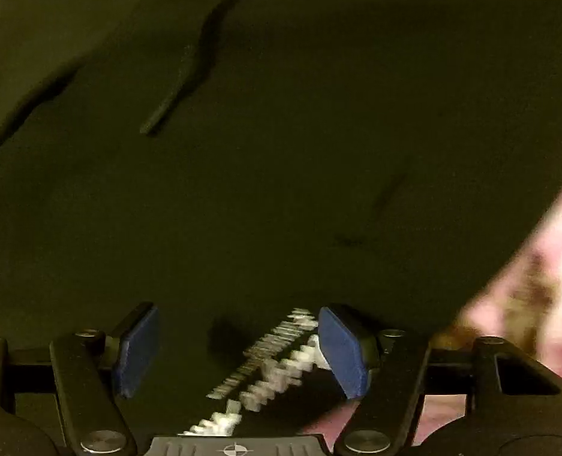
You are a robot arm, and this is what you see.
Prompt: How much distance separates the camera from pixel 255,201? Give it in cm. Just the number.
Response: 19.4

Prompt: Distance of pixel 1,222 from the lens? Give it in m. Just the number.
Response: 0.258

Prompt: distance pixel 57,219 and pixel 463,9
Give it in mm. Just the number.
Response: 239

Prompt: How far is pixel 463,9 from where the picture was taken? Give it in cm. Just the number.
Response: 17.0

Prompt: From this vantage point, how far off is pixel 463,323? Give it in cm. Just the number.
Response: 16.6

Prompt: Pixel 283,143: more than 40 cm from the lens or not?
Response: Nope

